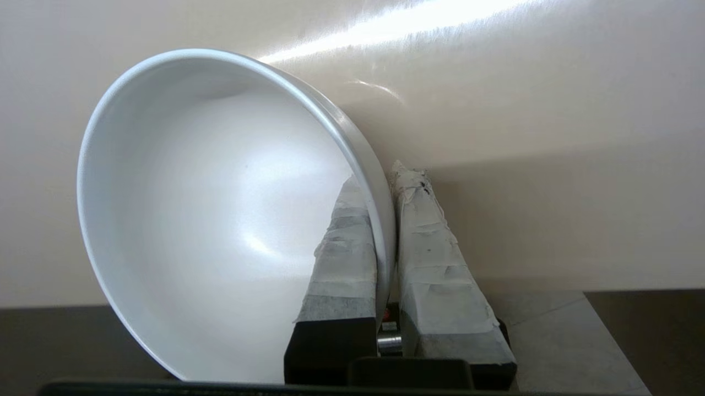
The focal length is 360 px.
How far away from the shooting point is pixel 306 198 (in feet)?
0.573

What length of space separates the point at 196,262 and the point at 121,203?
0.137 ft

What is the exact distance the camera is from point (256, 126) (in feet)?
0.526

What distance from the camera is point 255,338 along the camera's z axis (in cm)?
16.4

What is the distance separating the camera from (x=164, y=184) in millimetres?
161

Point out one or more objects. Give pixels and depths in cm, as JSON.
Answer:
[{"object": "dish", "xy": [220, 220], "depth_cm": 17.8}]

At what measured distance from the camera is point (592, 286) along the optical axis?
0.552 feet

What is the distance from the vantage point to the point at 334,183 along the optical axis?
17.0 centimetres

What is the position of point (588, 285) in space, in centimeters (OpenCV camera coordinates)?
(11.3, 4.2, 16.9)

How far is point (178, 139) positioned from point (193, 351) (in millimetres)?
93

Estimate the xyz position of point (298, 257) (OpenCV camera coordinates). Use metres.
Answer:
(-0.028, 0.030, 0.180)

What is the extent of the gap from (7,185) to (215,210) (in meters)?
0.227

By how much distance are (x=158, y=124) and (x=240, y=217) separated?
59 mm

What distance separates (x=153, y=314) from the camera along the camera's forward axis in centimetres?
15.5

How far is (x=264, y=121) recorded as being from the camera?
15.8 cm
